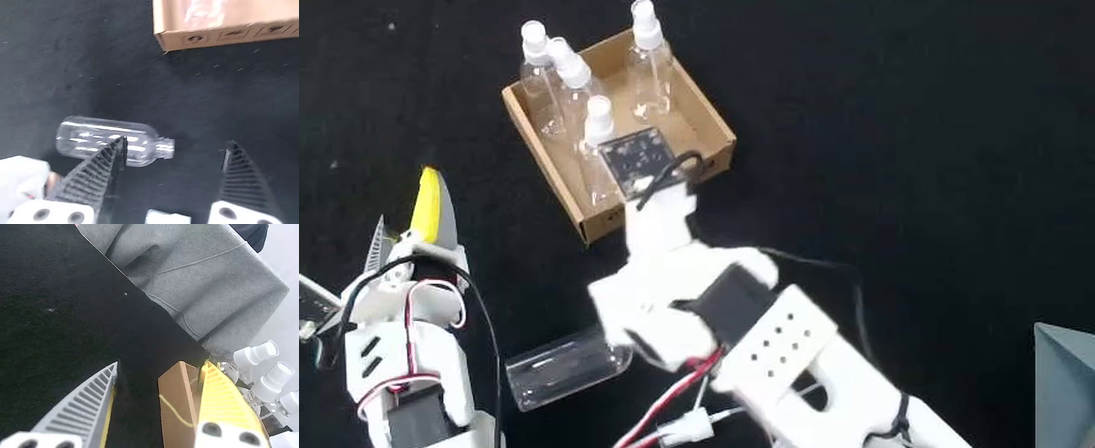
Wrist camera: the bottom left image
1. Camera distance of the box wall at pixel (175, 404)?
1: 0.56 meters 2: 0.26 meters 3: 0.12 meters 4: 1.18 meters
2
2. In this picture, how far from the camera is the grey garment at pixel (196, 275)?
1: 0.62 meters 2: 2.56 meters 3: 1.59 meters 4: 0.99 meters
1
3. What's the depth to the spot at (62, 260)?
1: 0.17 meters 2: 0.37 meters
2
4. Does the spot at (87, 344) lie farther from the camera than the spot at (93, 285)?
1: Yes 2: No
2
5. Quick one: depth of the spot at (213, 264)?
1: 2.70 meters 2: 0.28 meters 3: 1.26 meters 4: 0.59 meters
4
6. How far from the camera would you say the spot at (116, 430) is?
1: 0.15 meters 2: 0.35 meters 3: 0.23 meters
3
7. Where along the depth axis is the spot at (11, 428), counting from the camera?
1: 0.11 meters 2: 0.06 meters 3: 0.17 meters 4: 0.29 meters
3
